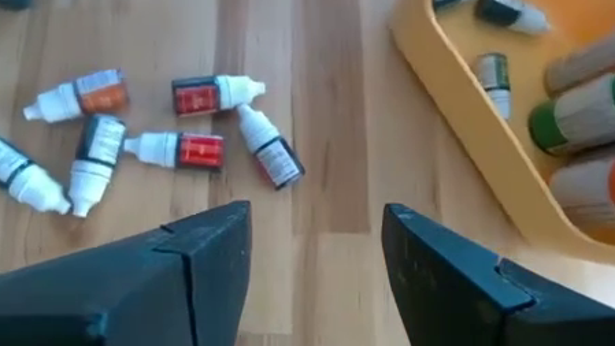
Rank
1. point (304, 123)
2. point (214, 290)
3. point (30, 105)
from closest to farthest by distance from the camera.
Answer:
point (214, 290) < point (30, 105) < point (304, 123)

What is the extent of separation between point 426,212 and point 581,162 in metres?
0.09

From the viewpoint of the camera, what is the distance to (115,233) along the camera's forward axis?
21.3 cm

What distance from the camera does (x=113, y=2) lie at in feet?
0.76

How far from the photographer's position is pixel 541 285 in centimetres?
6.8

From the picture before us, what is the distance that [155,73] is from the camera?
0.23m

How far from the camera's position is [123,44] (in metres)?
0.23

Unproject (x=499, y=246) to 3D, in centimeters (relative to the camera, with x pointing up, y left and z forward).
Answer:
(-4.2, -11.0, 26.5)

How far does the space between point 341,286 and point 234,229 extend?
0.16 m

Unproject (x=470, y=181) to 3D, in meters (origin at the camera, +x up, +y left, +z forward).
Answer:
(-0.004, -0.096, 0.268)

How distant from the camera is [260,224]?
0.761ft

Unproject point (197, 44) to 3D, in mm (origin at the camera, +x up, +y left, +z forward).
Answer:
(72, 61, 240)

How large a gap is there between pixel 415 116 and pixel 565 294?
8.24 inches

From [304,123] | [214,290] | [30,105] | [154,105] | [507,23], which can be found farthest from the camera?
[507,23]

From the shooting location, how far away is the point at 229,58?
0.24 meters

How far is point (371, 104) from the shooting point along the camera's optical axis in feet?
0.85

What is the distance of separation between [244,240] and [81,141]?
145mm

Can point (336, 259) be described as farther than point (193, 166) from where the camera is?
Yes

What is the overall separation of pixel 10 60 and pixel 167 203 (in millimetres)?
109

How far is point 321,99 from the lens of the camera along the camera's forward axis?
25.3cm

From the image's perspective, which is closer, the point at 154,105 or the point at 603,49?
the point at 154,105

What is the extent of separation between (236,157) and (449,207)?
126 millimetres
